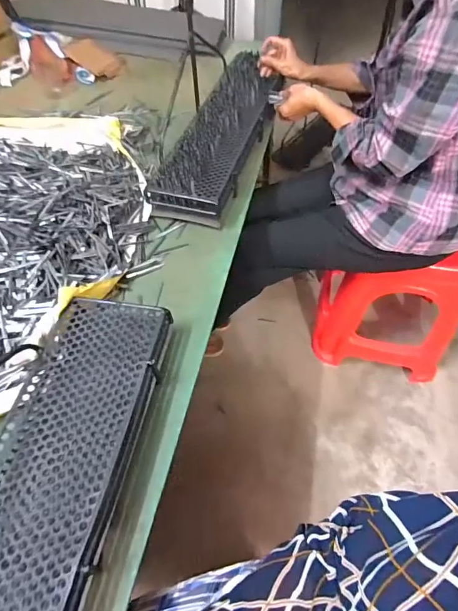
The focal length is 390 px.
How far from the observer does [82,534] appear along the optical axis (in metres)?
0.429

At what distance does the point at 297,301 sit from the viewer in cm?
137.1

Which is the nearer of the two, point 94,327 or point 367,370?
point 94,327

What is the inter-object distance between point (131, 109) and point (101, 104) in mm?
89

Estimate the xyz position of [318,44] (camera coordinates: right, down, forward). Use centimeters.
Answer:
(43.7, -126.8, 179.5)

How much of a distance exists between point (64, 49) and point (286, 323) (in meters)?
1.037

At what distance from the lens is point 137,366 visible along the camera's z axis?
0.533 meters

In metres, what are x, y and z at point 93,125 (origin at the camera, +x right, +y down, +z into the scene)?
(-0.314, -0.425, 0.924)

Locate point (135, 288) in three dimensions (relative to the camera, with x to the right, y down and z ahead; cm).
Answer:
(-15.8, -3.1, 68.7)

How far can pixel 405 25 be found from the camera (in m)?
0.563

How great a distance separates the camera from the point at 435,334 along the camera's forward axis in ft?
3.410

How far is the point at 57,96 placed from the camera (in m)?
1.045

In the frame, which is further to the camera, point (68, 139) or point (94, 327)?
point (68, 139)

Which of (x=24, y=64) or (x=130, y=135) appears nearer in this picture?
(x=130, y=135)

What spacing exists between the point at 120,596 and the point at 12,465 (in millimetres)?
184

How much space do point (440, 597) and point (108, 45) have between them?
1455 mm

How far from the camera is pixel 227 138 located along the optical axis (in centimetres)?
80.6

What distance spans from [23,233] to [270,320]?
812 mm

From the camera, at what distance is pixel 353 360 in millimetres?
1230

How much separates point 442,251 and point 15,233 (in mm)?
811

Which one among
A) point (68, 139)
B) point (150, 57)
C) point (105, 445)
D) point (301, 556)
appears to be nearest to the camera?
point (301, 556)

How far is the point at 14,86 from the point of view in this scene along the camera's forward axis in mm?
1092

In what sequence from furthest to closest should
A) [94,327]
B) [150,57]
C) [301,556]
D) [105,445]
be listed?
[150,57], [94,327], [105,445], [301,556]
